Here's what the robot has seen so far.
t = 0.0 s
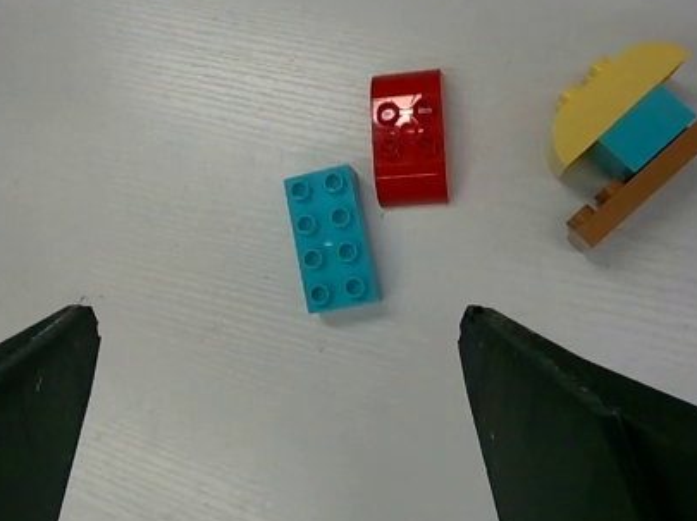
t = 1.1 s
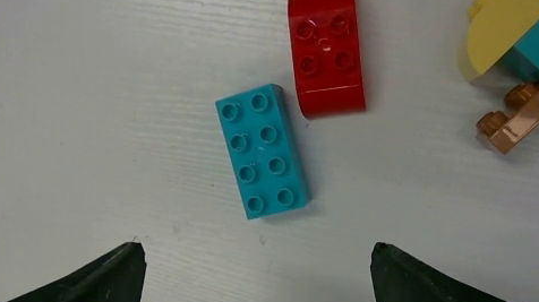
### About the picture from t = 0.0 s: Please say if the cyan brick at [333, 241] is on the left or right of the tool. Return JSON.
{"answer": "right"}

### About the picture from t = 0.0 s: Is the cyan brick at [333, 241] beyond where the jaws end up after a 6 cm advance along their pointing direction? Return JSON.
{"answer": true}

